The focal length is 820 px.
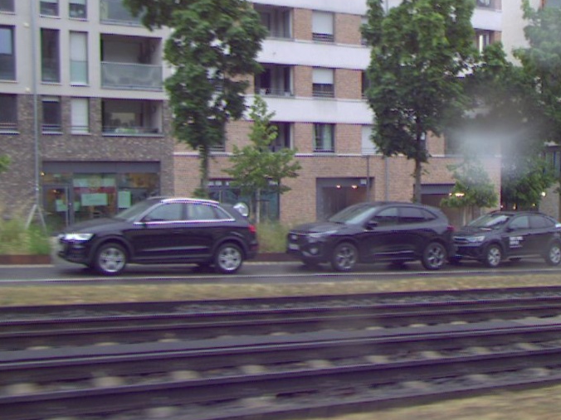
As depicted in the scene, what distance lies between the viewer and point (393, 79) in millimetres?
24362

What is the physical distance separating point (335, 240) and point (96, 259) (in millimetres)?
5645

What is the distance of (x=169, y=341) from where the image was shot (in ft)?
26.3

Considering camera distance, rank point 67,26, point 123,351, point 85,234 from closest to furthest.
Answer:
point 123,351
point 85,234
point 67,26

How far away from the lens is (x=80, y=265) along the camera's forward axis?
1814 centimetres

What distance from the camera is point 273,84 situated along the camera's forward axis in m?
44.8

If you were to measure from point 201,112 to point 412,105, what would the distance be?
6558 millimetres

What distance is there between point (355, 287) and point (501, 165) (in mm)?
40417

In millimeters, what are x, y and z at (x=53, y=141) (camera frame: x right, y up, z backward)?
(-10152, 2992, -37693)

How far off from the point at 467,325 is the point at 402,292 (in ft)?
11.9

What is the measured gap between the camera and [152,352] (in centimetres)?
779

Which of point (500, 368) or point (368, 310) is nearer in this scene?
point (500, 368)

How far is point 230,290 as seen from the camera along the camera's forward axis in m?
12.1

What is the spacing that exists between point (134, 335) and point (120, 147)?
102ft

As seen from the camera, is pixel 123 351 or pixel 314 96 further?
pixel 314 96

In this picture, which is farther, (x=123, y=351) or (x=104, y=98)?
(x=104, y=98)

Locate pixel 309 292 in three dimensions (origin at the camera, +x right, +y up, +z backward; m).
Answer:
(0.45, -1.21, -12.38)

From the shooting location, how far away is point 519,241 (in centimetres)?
2292

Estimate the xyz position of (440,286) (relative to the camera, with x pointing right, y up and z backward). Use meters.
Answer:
(2.70, -1.23, -13.59)

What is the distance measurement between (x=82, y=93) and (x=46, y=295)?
28747 mm

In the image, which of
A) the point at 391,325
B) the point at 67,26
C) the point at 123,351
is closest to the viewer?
the point at 123,351

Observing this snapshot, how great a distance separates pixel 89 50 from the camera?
126 feet

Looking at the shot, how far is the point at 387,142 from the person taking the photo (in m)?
24.7
